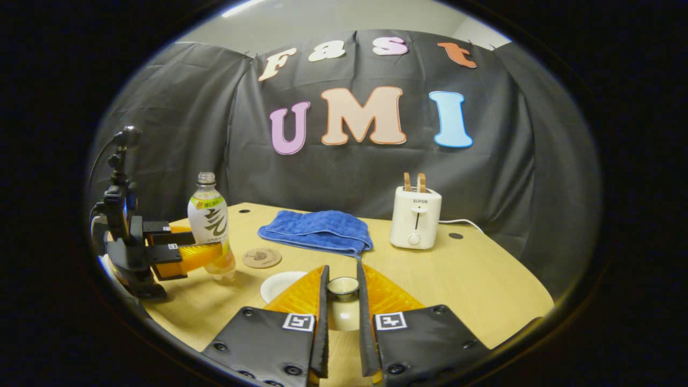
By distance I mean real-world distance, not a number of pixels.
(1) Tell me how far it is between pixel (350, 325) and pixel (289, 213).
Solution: ~575 mm.
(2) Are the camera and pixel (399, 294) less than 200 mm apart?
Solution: Yes.
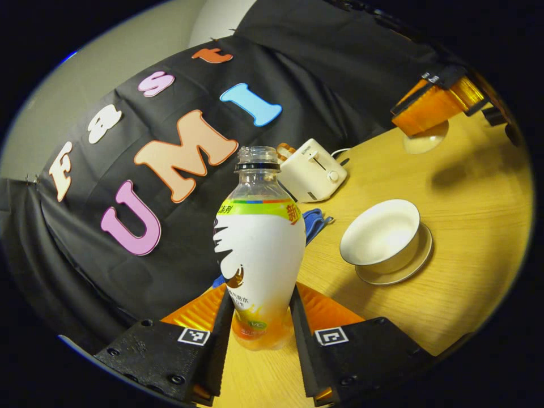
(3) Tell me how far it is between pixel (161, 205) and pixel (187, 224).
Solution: ~140 mm.
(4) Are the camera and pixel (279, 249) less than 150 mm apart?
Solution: Yes.
